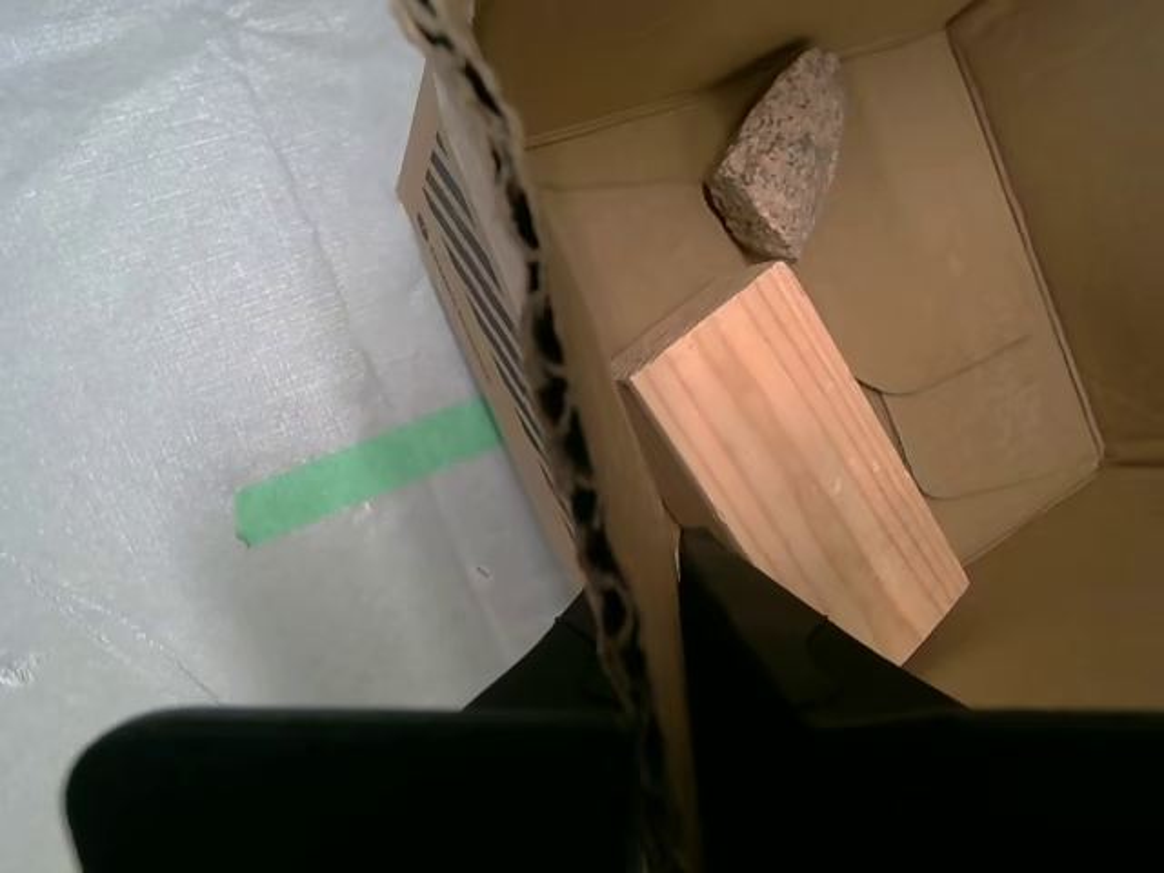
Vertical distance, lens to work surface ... 24.3 cm
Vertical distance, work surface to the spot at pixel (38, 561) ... 0.0 cm
